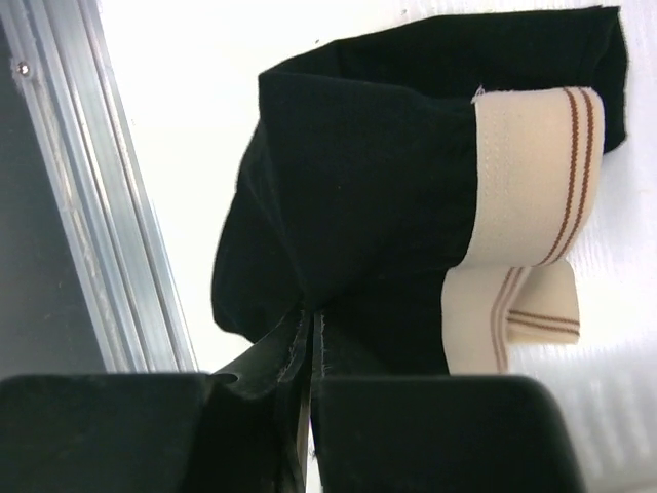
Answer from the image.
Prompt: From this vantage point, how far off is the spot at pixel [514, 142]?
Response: 0.117 m.

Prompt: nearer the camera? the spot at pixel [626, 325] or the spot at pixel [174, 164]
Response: The spot at pixel [626, 325].

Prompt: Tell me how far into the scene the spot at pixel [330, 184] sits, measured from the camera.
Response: 0.129 m.

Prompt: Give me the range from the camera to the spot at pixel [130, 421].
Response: 0.032 m.

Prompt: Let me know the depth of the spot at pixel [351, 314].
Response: 0.150 m.

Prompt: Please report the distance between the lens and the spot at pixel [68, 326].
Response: 0.320 m.

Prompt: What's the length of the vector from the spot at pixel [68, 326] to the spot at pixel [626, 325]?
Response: 0.370 m.

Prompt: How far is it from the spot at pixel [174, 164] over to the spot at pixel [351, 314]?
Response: 0.164 m.

